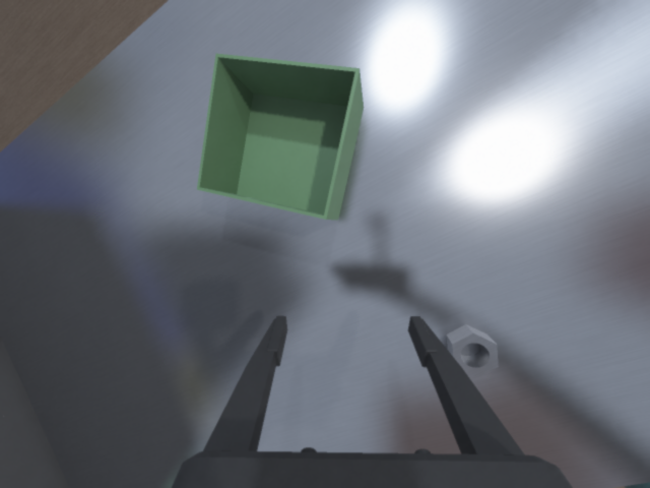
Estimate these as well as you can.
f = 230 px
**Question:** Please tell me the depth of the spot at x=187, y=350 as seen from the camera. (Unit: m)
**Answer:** 0.269 metres

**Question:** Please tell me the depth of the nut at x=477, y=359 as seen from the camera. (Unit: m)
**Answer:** 0.197 metres

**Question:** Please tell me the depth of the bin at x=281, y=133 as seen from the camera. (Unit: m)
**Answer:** 0.219 metres

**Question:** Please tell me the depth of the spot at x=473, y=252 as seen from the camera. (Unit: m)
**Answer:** 0.197 metres

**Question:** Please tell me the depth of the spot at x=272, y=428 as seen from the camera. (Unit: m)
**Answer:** 0.255 metres

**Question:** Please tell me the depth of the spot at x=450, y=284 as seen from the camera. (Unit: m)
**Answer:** 0.203 metres

